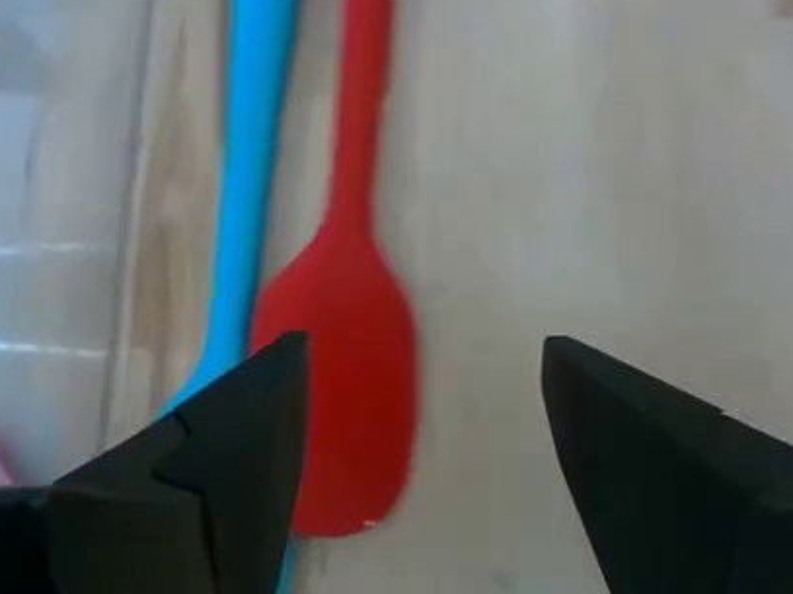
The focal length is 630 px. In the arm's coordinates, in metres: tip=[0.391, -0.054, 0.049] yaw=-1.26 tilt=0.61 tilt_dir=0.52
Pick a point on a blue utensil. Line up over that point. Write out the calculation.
Blue utensil: at (252, 147)
Spot straight below the gripper: (438, 373)
Gap right in the image ~ -0.044 m
Gap up in the image ~ 0.056 m
Image right, in the arm's axes = (cos(yaw), sin(yaw)) = (cos(-1.26), sin(-1.26)) = (0.306, -0.952)
Image up, in the arm's axes = (-sin(yaw), cos(yaw)) = (0.952, 0.306)
Move = gap right * image right + gap up * image up = -0.044 * (0.306, -0.952) + 0.056 * (0.952, 0.306) = (0.040, 0.059) m
New position = tip + move = (0.391, -0.054) + (0.040, 0.059) = (0.431, 0.005) m
Distance to move = sqrt(0.040**2 + 0.059**2) = 0.071 m
Lined up already (within 0.02 m)? 0.071 >= 0.02, so no
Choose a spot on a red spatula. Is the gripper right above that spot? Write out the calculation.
Red spatula: at (349, 361)
Spot straight below the gripper: (438, 373)
Gap right in the image ~ -0.020 m
Gap up in the image ~ 0.003 m
Image right, in the arm's axes = (cos(yaw), sin(yaw)) = (cos(-1.26), sin(-1.26)) = (0.306, -0.952)
Image up, in the arm's axes = (-sin(yaw), cos(yaw)) = (0.952, 0.306)
Move = gap right * image right + gap up * image up = -0.020 * (0.306, -0.952) + 0.003 * (0.952, 0.306) = (-0.003, 0.020) m
New position = tip + move = (0.391, -0.054) + (-0.003, 0.020) = (0.388, -0.034) m
Distance to move = sqrt((-0.003)**2 + 0.020**2) = 0.02022 m
Lined up (within 0.02 m)? 0.02022 >= 0.02, so no
